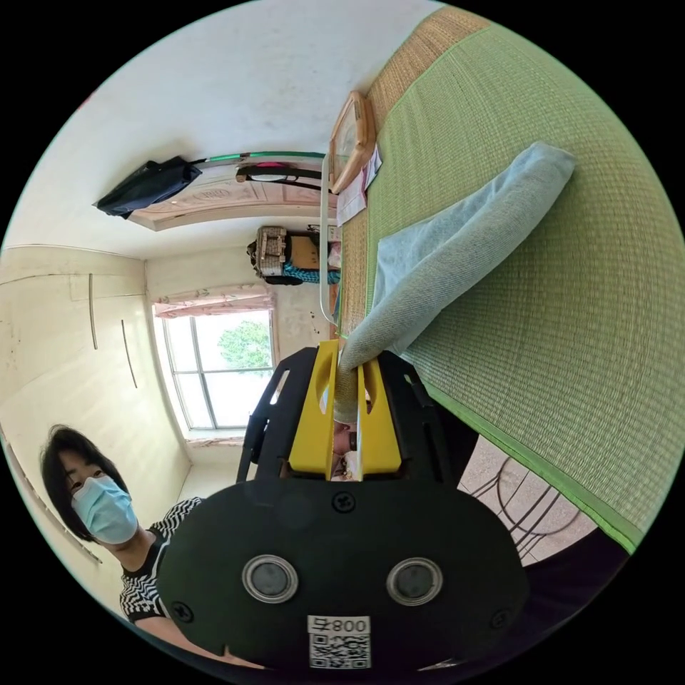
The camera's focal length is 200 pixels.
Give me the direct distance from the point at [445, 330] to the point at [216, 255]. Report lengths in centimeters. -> around 360.1cm
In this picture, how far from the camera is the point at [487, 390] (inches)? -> around 10.3in
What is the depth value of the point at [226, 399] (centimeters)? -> around 364.3cm
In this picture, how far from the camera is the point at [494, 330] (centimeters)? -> around 25.0cm
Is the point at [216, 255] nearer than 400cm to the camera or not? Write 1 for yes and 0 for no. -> 1
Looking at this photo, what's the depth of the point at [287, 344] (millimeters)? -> around 3579mm
